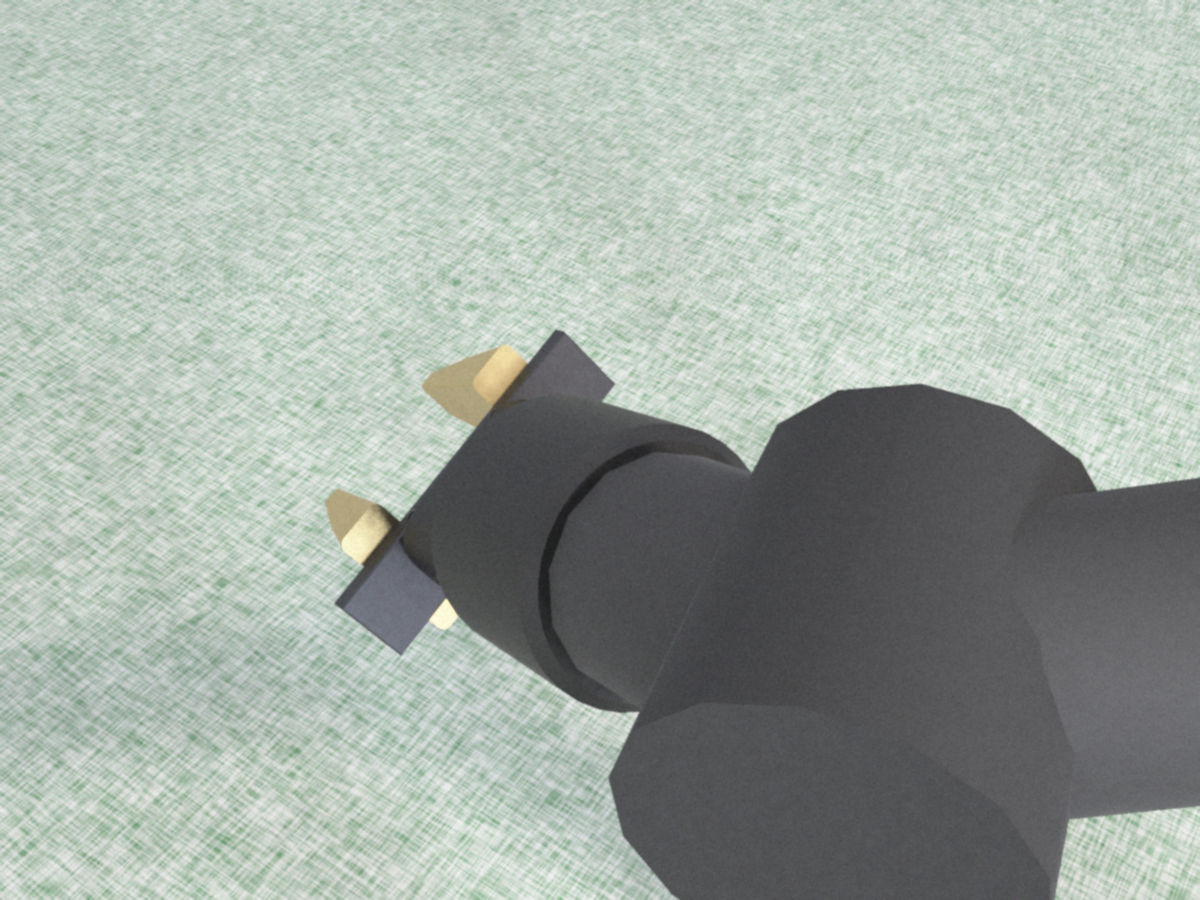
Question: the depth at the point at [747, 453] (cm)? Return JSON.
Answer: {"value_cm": 95.4}

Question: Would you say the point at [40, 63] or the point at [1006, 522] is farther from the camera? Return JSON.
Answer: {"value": "point at [40, 63]"}

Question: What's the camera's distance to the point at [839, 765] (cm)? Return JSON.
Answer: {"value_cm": 19.6}

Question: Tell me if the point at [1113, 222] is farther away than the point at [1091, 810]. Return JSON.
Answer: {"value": true}

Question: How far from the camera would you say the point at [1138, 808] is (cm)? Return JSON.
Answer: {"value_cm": 22.2}

